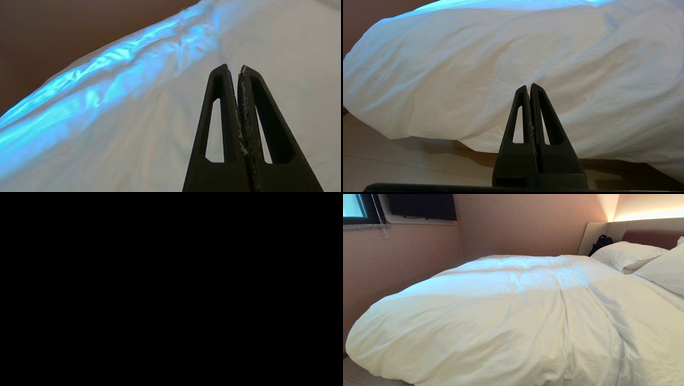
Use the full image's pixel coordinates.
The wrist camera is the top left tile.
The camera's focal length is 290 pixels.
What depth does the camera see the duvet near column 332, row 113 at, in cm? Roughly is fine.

42

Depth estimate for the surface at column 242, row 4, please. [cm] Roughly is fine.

108

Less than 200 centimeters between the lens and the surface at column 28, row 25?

No

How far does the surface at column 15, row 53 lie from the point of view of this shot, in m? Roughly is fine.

3.05

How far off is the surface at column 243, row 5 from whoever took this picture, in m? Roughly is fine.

1.08

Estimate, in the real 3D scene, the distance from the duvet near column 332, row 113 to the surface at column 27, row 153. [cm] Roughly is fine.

86

